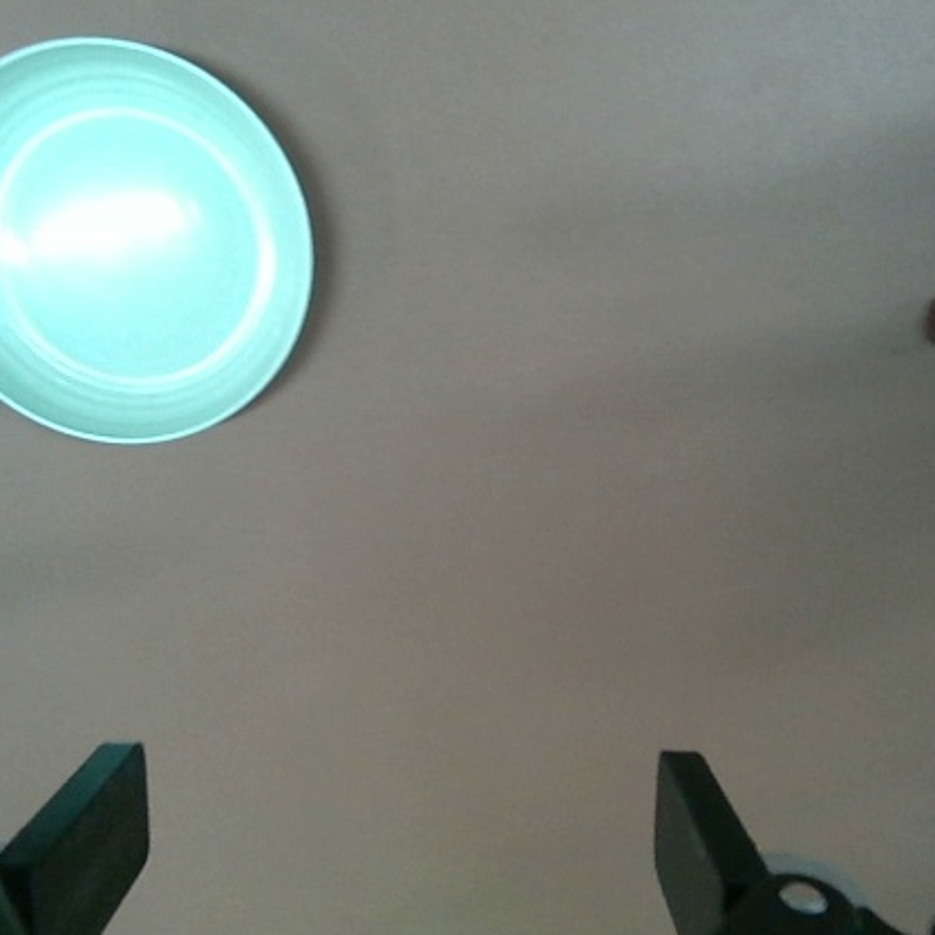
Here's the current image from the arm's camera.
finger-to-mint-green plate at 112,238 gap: 0.380 m
